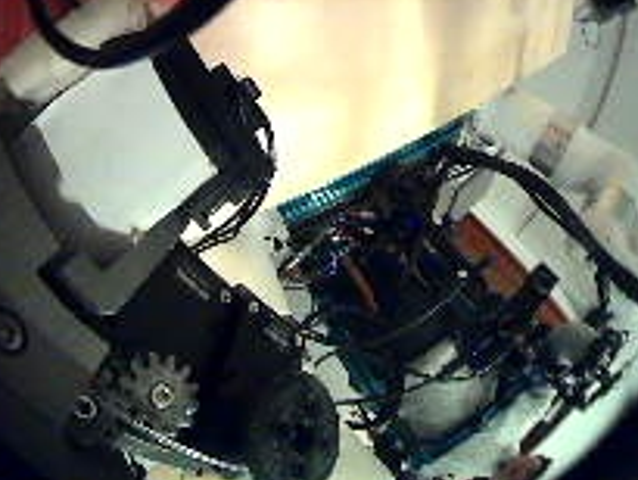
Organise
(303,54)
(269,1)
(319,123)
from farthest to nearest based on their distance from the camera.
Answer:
(319,123) > (303,54) > (269,1)

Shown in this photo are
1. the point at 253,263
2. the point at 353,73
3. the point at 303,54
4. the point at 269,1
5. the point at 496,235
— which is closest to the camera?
the point at 269,1

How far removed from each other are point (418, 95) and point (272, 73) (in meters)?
0.136

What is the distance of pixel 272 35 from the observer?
8.6 cm

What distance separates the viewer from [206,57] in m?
0.082

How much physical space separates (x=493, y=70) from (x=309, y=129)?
0.814 feet

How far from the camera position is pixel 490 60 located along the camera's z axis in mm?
176

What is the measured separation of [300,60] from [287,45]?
1.3 centimetres

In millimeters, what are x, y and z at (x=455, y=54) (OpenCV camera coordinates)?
(131, -149, 148)

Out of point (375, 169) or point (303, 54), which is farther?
point (375, 169)

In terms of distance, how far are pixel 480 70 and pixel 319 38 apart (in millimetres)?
209

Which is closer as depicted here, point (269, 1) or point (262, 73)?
point (269, 1)

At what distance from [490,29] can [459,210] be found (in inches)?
48.34

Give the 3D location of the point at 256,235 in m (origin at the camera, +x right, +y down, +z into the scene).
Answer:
(-0.064, -0.003, 0.250)

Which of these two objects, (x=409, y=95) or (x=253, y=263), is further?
(x=253, y=263)

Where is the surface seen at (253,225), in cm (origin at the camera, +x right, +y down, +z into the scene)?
(-6.8, -1.2, 25.0)

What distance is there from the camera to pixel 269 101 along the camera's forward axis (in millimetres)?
119

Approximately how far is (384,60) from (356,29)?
0.117ft

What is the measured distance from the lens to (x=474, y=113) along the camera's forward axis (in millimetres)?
296

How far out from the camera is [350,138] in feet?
0.572

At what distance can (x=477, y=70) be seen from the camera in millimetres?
178

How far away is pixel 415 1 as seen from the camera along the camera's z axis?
94 mm

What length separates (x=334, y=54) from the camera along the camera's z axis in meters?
0.109
